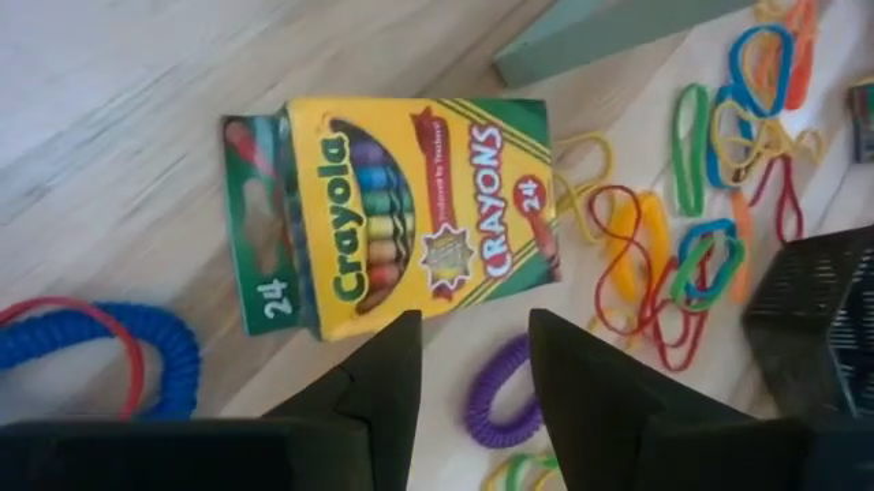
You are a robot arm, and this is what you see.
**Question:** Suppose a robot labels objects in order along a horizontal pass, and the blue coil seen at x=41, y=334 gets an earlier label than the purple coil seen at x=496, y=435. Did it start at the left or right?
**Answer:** Left.

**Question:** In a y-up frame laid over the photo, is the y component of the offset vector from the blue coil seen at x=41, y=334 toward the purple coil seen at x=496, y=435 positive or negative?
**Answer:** Negative.

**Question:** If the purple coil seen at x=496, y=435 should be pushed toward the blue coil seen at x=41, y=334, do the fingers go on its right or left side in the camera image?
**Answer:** Right.

